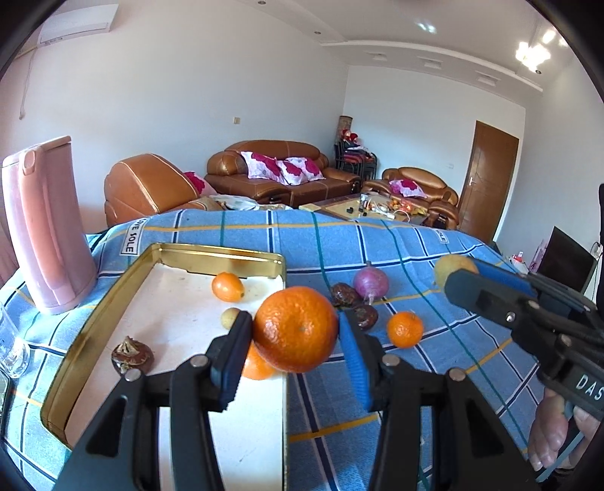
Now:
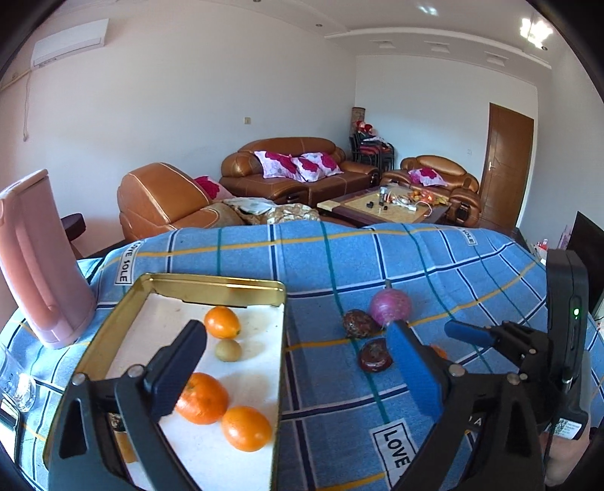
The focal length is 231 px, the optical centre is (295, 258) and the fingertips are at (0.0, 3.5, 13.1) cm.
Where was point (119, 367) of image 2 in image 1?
[126, 327]
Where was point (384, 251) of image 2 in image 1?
[365, 240]
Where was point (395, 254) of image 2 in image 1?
[375, 244]
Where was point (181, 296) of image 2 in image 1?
[186, 267]
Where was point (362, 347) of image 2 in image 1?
[348, 312]
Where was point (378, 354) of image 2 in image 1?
[363, 315]
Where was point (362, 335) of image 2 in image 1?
[348, 303]
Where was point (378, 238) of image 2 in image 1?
[361, 229]
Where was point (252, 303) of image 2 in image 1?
[252, 274]
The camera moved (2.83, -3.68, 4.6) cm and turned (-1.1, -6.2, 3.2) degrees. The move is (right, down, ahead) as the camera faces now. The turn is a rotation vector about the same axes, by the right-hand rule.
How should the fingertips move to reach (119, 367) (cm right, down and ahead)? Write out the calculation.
Match in image 1: (126, 327)
Lens distortion: too large to triangulate
Depth ≈ 17.8 cm
Right of the camera ≈ -19.3 cm
Down from the camera ≈ 12.0 cm
Offset = (right, down, depth) − fingertips = (-19.3, 12.0, 17.8) − (0.0, 3.5, 13.1) = (-19.3, 8.5, 4.7) cm
Would the fingertips close on that exact spot? no
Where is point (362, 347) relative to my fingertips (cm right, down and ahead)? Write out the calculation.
Match in image 1: (348, 312)
Lens distortion: too large to triangulate
Depth ≈ 22.0 cm
Right of the camera ≈ 6.9 cm
Down from the camera ≈ 9.2 cm
Offset = (right, down, depth) − fingertips = (6.9, 9.2, 22.0) − (0.0, 3.5, 13.1) = (6.9, 5.7, 8.9) cm
Would the fingertips close on that exact spot? no
